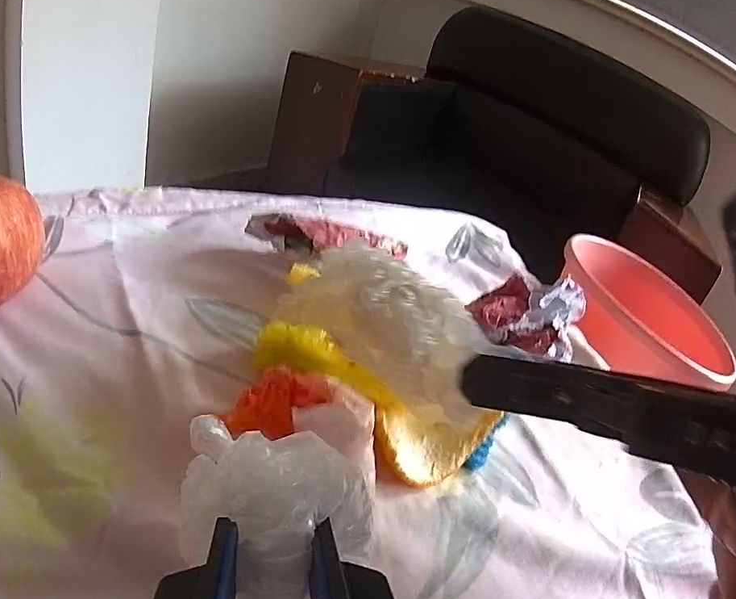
- At what distance from the camera does pixel (256, 2) appear?
A: 1.21 m
B: 0.56 m
- A: 1.21 m
- How far off is pixel (278, 186) from whoever took this picture?
A: 1.11 m
B: 0.77 m
C: 0.53 m
- A: 1.11 m
- Give an estimate of the distance between pixel (304, 7) and pixel (649, 374).
A: 0.31 m
B: 0.14 m
C: 0.66 m
D: 1.43 m
- D: 1.43 m
- Report the depth value at pixel (304, 7).
A: 2.70 m
B: 1.91 m
C: 3.82 m
D: 1.35 m
- D: 1.35 m
- How far from the camera would you say pixel (649, 374) is?
A: 0.20 m
B: 0.38 m
C: 0.11 m
D: 0.70 m
- B: 0.38 m
- which of pixel (402, 439) and pixel (442, 133) does the camera see from farther away
A: pixel (442, 133)
B: pixel (402, 439)
- A: pixel (442, 133)
